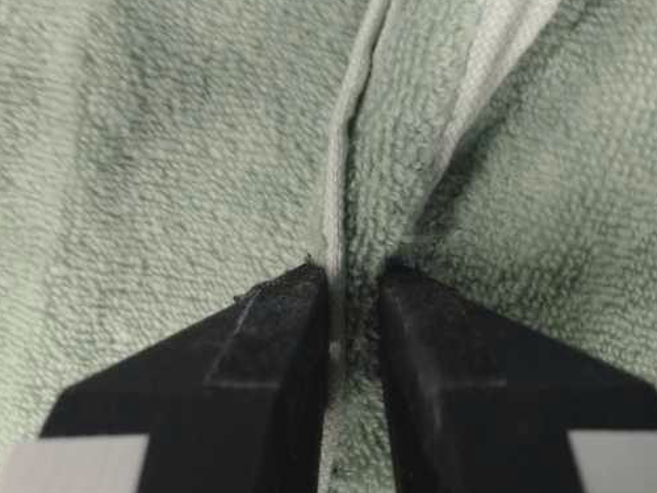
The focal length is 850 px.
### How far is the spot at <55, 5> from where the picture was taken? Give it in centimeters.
roughly 15.7cm

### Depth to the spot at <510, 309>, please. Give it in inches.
roughly 6.0in

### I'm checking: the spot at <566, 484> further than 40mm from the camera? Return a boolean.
true

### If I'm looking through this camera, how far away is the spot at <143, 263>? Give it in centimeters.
roughly 15.7cm

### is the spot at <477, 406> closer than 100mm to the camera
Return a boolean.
true

